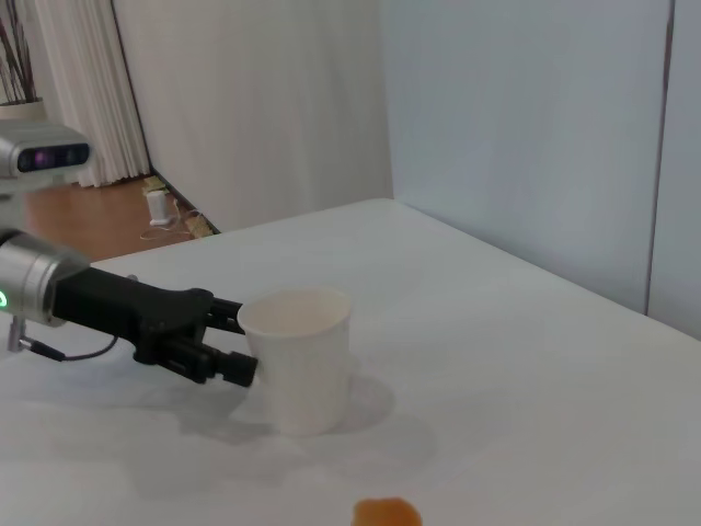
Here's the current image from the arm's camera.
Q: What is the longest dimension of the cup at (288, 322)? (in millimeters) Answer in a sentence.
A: The length of the cup at (288, 322) is about 97 millimeters.
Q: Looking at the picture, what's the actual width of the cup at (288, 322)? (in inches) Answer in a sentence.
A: A gripper closing on the cup at (288, 322) needs an opening of about 2 inches.
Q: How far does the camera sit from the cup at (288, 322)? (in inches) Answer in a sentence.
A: In this image, the depth of the cup at (288, 322) is roughly 18 inches.
